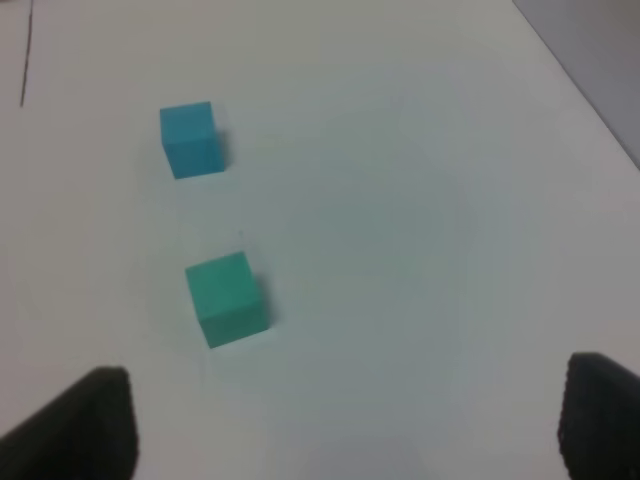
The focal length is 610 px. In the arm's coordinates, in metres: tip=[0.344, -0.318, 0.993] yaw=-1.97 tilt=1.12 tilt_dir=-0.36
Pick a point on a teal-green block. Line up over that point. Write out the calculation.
Teal-green block: at (226, 300)
Spot straight below the gripper: below the picture
Error right in the picture ≈ -0.063 m
Error up in the picture ≈ 0.148 m
Picture right, in the arm's axes = (cos(yaw), sin(yaw)) = (cos(-1.97), sin(-1.97)) = (-0.389, -0.921)
Picture up, in the arm's axes = (-sin(yaw), cos(yaw)) = (0.921, -0.389)
Move = error right · picture right + error up · picture up = -0.063 · (-0.389, -0.921) + 0.148 · (0.921, -0.389) = (0.161, 0.000) m
Target = tip + move = (0.344, -0.318) + (0.161, 0.000) = (0.505, -0.318) m
Length of the move = √(0.161² + 0.000²) = 0.161 m
Lined up to begin with (within 0.02 m)? 0.161 ≥ 0.02, so no
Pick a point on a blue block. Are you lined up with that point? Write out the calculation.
Blue block: at (189, 139)
Spot straight below the gripper: below the picture
Error right in the picture ≈ -0.098 m
Error up in the picture ≈ 0.284 m
Picture right, in the arm's axes = (cos(yaw), sin(yaw)) = (cos(-1.97), sin(-1.97)) = (-0.389, -0.921)
Picture up, in the arm's axes = (-sin(yaw), cos(yaw)) = (0.921, -0.389)
Move = error right · picture right + error up · picture up = -0.098 · (-0.389, -0.921) + 0.284 · (0.921, -0.389) = (0.300, -0.020) m
Target = tip + move = (0.344, -0.318) + (0.300, -0.020) = (0.644, -0.338) m
Length of the move = √(0.300² + (-0.020)²) = 0.301 m
Lined up (within 0.02 m)? 0.301 ≥ 0.02, so no
